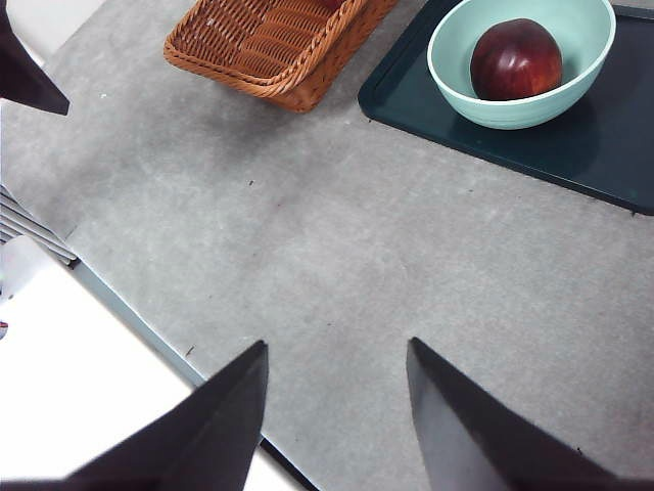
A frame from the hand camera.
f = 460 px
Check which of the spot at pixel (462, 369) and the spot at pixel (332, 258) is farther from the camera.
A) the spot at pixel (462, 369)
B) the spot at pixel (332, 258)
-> B)
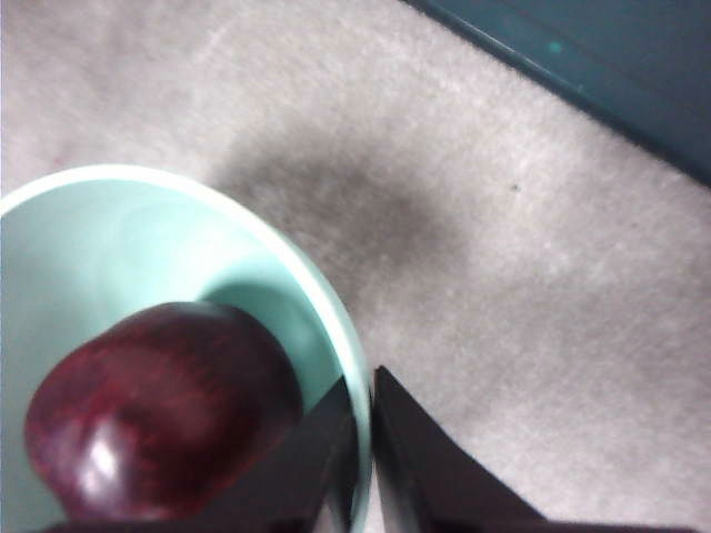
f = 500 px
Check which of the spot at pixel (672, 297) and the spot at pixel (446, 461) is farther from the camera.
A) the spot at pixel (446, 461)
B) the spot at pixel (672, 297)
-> B)
